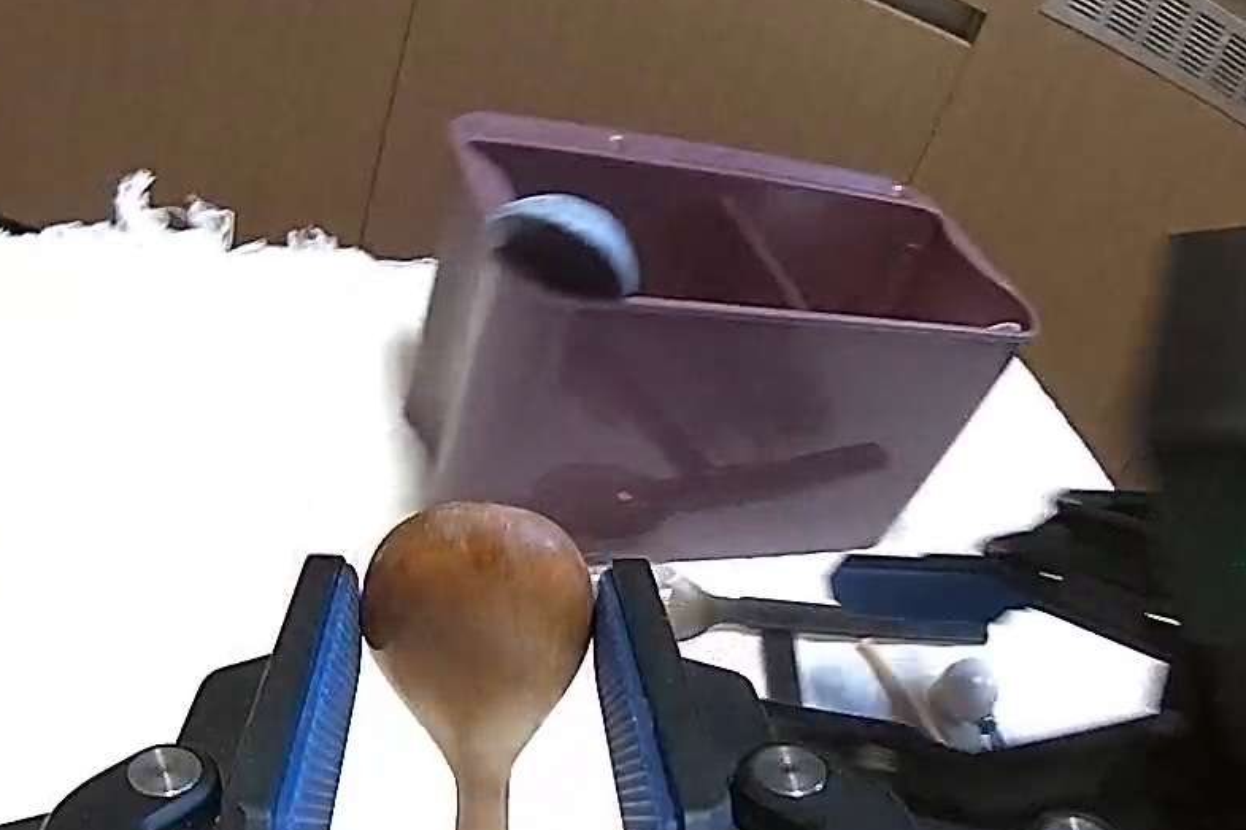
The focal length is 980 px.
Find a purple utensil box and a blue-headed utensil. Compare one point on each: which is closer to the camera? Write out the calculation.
Purple utensil box: pixel (726, 348), depth ≈ 25.4 cm
Blue-headed utensil: pixel (567, 240), depth ≈ 22.3 cm
Comparison: 22.3 < 25.4
Answer: blue-headed utensil
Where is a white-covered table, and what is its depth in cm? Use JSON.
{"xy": [43, 459], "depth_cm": 27.9}
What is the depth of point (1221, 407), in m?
0.109
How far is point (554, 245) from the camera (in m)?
0.227
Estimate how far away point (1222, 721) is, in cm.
12.2
